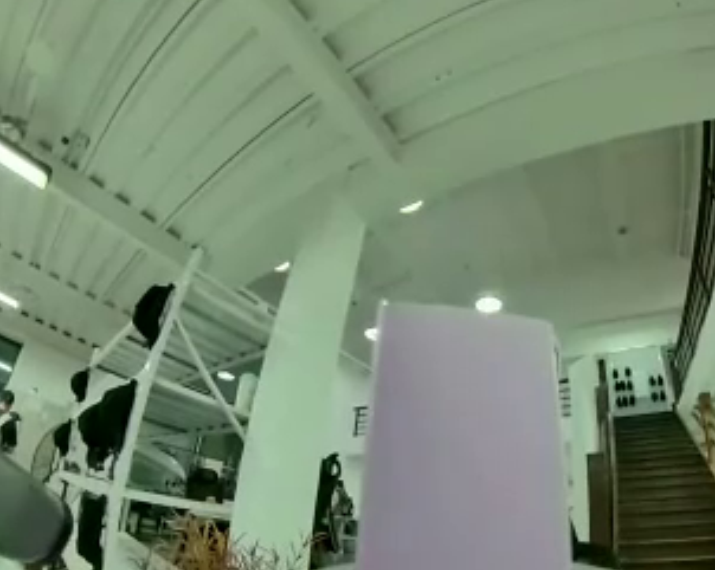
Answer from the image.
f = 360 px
[INFO] Euclidean the folder at (462,554)–the point at (278,76): 2.15 m
[INFO] farther target (the folder at (462,554), the point at (278,76)): the point at (278,76)
[INFO] closer to viewer the point at (192,244) vs the point at (588,209): the point at (192,244)
[INFO] Distance (the point at (597,521), the point at (649,240)): 5.65 m
[INFO] 3D dist the point at (358,228) to the point at (664,180): 5.37 m
[INFO] the point at (358,228) camera depth: 2.11 m
[INFO] nearer of the point at (664,180) and the point at (649,240): the point at (664,180)
